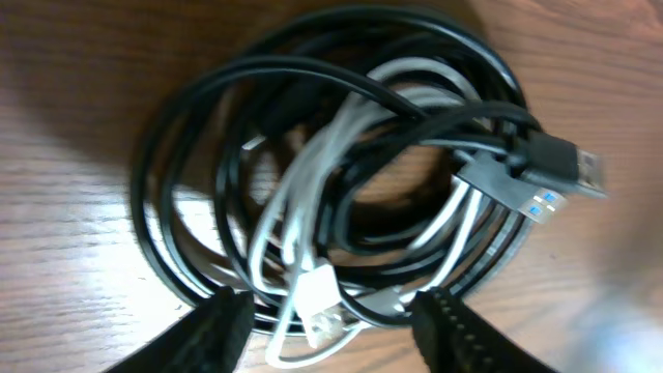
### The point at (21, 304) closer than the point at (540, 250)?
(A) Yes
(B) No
(A)

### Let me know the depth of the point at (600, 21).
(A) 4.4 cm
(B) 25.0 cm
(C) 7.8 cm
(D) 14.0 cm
(D)

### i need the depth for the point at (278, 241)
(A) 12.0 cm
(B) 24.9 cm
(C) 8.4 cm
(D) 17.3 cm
(A)

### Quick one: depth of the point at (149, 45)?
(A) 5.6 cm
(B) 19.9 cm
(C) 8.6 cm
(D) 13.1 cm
(C)

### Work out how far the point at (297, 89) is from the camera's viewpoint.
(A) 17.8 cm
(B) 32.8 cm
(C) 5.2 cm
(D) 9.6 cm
(D)

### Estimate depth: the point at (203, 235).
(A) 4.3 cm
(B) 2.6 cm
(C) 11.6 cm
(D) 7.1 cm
(C)

